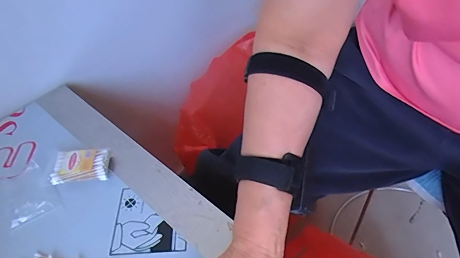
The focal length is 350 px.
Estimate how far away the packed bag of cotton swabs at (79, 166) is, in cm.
48.9
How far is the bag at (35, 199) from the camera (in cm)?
47.5
